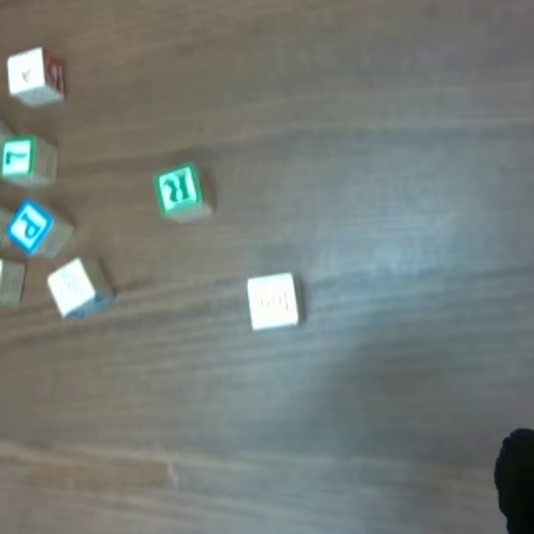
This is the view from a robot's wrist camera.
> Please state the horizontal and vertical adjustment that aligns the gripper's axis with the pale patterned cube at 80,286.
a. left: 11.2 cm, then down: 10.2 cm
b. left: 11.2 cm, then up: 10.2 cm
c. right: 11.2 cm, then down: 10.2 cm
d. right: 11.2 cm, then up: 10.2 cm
a
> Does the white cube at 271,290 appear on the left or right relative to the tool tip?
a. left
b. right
b
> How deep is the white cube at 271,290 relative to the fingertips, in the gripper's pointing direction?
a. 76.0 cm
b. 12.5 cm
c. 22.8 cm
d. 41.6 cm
c
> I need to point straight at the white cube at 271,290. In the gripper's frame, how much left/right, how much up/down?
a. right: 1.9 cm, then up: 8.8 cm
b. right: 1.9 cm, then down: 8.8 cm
b
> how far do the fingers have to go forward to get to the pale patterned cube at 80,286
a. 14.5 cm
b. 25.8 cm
b
